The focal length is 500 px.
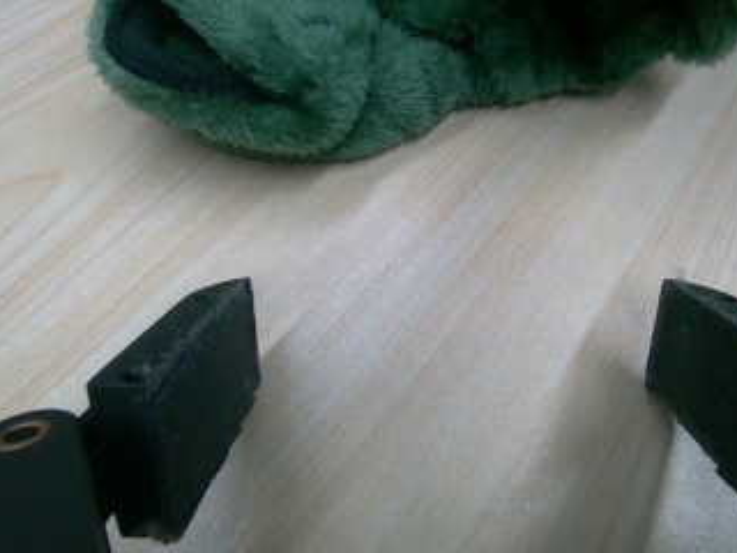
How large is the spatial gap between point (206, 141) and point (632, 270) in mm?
113

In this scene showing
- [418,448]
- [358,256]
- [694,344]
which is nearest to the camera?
[694,344]

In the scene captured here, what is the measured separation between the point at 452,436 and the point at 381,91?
81 millimetres

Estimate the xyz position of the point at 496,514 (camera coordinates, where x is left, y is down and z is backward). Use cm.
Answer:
(-2.3, 4.4, -8.9)

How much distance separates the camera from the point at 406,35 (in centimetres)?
12.5

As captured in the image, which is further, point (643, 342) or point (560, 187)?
point (560, 187)

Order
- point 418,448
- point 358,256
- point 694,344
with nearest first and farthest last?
point 694,344
point 418,448
point 358,256

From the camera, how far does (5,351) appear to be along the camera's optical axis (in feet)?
0.369

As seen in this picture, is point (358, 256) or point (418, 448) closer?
point (418, 448)

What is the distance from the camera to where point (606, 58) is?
0.128 meters

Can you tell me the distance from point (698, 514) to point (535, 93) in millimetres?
107

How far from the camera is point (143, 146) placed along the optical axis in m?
0.138

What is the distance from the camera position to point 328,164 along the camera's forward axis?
131mm

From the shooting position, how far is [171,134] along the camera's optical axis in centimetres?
14.0

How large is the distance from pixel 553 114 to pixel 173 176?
0.103 m

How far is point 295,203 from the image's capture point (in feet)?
0.413

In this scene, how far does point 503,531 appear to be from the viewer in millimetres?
88

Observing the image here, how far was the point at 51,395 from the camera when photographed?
0.351ft

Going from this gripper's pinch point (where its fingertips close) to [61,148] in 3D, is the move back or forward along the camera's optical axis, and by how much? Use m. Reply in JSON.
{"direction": "forward", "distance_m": 0.027}

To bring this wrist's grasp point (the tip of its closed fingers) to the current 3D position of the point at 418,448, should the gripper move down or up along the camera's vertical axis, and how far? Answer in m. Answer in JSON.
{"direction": "down", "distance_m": 0.026}

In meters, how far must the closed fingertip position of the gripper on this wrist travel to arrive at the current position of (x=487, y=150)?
0.046

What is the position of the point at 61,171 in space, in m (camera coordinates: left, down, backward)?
(0.079, -0.027, -0.136)

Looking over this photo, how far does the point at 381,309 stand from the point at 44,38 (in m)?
0.141

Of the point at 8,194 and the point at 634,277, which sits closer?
the point at 634,277

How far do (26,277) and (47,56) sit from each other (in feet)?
0.257

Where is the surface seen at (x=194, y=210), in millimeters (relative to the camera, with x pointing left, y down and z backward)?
(42, -16, -127)

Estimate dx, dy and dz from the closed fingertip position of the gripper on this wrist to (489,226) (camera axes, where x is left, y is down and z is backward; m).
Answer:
(-0.010, -0.019, -0.006)
